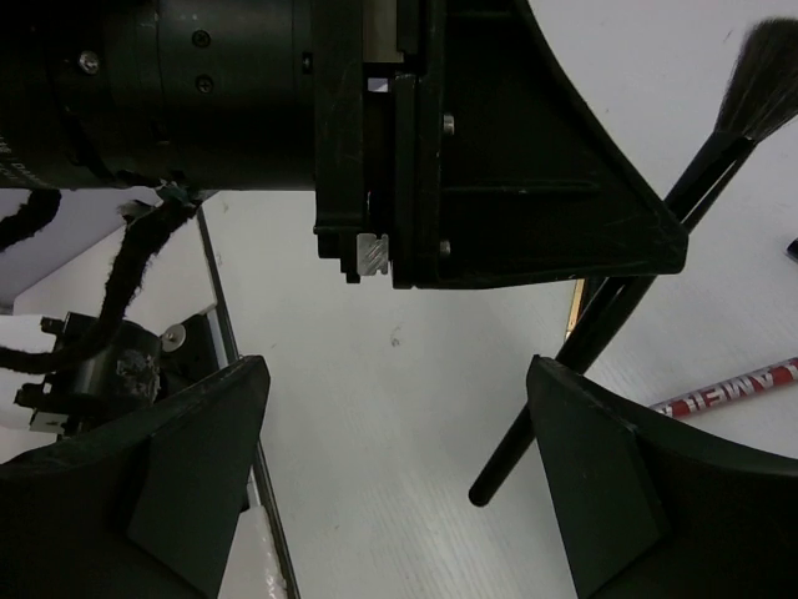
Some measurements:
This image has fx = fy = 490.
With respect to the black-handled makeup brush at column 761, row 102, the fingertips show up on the left side of the frame.
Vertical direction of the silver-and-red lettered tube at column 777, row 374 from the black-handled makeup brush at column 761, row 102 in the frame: down
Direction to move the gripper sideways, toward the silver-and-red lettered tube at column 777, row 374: right.
